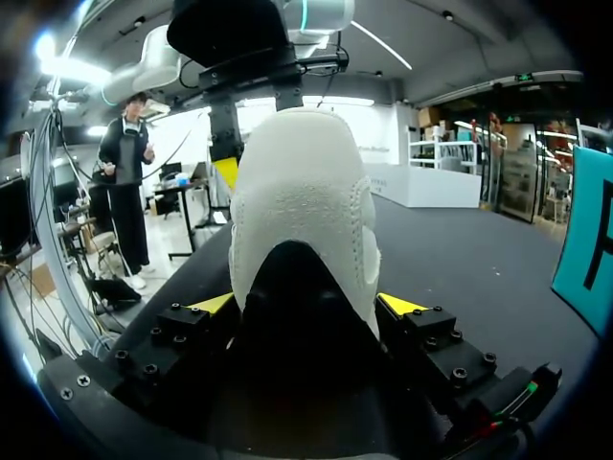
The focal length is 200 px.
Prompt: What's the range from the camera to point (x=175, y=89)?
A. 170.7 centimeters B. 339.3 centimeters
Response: B

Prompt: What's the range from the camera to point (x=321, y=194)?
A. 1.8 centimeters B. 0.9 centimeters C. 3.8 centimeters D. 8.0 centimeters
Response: D

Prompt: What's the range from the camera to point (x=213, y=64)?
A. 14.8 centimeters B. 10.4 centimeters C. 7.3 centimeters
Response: B

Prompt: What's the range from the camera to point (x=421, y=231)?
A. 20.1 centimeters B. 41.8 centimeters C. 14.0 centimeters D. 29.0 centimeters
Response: D

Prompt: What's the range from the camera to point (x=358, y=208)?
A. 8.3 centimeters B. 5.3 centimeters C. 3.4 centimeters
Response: A

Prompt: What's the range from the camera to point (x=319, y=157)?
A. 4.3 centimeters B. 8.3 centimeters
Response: B

